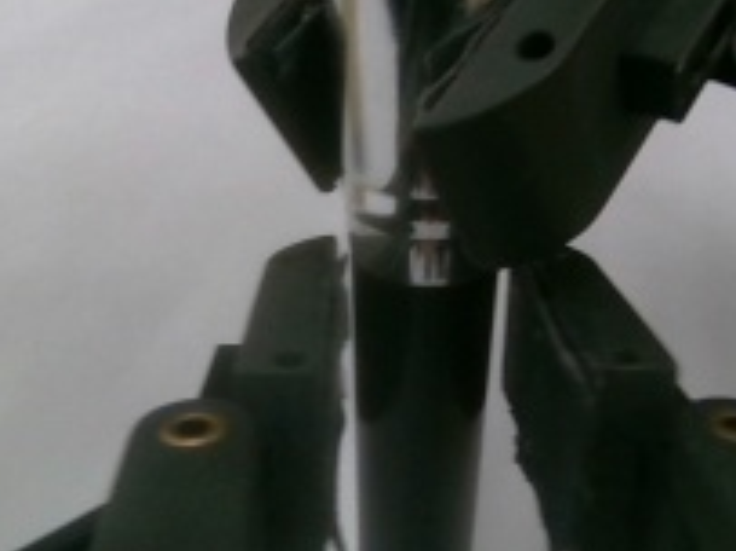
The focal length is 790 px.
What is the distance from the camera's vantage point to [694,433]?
68 millimetres

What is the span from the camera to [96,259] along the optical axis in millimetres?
240

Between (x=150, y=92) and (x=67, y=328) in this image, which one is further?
(x=150, y=92)

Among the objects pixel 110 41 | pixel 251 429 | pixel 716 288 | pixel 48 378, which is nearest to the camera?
pixel 251 429

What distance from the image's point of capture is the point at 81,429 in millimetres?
194

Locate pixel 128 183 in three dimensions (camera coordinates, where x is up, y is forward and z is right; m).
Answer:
(0.032, 0.272, -0.084)

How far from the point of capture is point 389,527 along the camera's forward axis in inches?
3.89

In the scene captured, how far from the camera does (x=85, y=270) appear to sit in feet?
0.77

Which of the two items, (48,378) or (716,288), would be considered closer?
(48,378)

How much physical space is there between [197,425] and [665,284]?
0.835 feet

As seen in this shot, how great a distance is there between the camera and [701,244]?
12.49 inches

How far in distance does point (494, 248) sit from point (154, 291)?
17.8 cm

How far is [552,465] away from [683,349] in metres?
0.20

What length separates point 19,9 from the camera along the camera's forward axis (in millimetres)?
353

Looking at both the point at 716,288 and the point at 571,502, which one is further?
the point at 716,288

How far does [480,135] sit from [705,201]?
0.32 m

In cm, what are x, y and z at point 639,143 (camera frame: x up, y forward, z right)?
(1.3, 8.0, 2.7)

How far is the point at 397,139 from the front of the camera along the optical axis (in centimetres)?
7.0

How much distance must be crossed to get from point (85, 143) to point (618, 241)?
205 mm

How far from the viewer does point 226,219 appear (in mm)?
268

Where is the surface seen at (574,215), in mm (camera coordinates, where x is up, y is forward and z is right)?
(6, 74, 19)

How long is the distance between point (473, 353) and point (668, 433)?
2.3 cm

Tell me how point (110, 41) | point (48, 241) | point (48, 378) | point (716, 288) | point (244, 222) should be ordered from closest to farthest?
1. point (48, 378)
2. point (48, 241)
3. point (244, 222)
4. point (716, 288)
5. point (110, 41)
